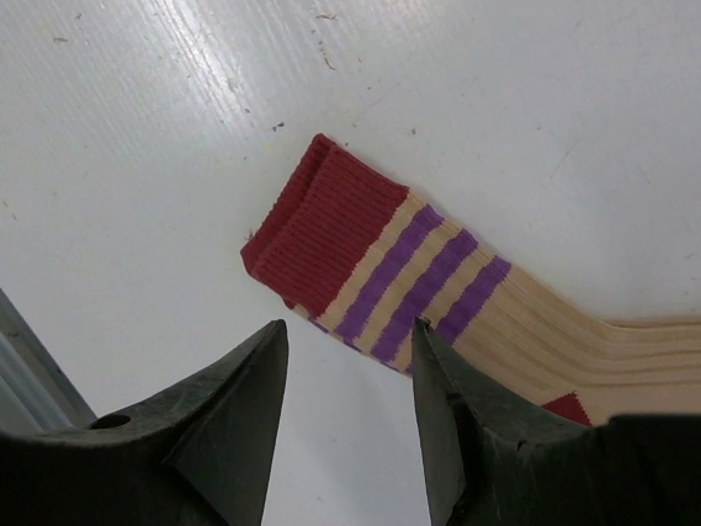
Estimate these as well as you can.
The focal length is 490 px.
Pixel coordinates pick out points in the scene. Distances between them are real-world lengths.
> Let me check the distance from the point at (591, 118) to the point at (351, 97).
~10.9 cm
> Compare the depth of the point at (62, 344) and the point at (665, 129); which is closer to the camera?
the point at (665, 129)
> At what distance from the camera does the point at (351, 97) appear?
~22.3 cm
